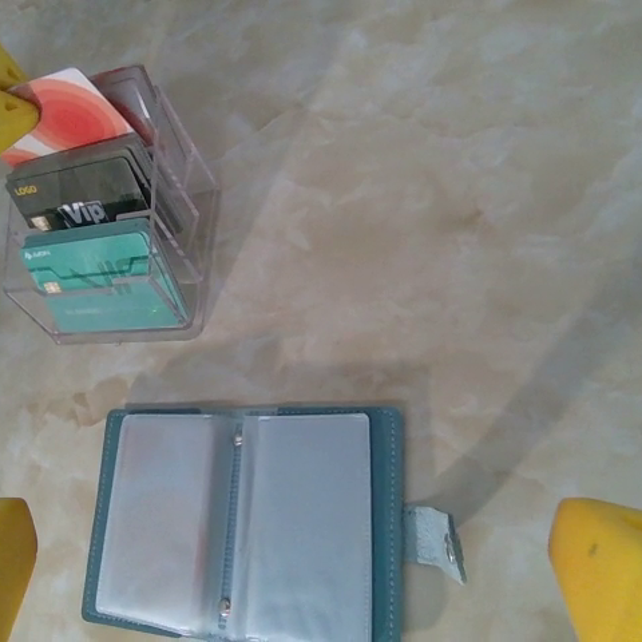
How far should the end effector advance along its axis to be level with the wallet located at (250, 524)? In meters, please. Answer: 0.103 m
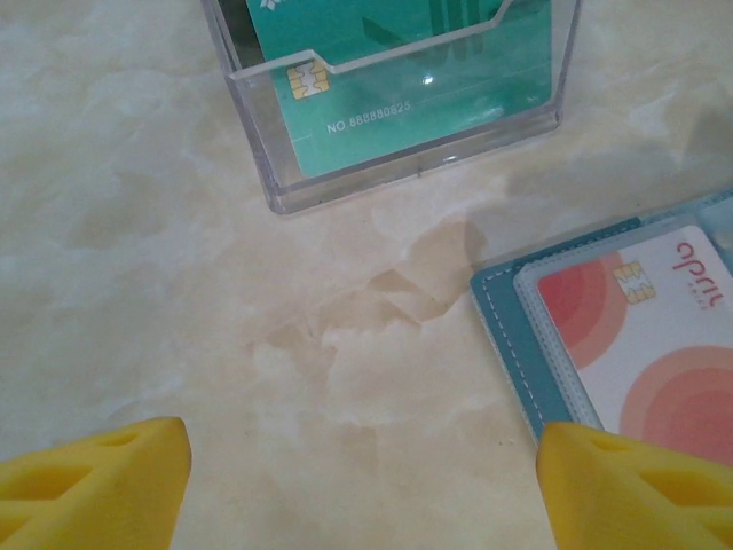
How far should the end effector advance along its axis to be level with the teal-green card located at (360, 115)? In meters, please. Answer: 0.077 m
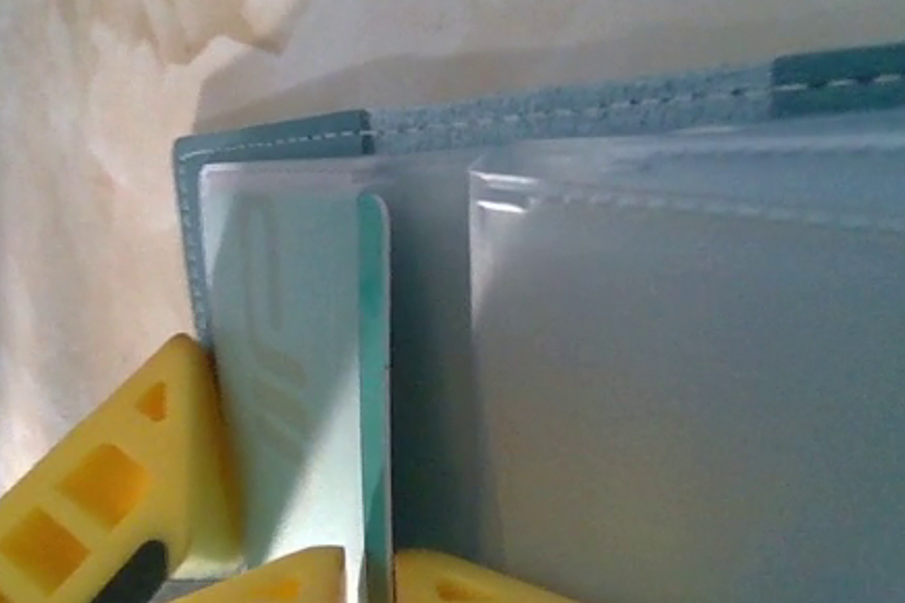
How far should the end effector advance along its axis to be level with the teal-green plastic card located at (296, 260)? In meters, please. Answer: 0.031 m
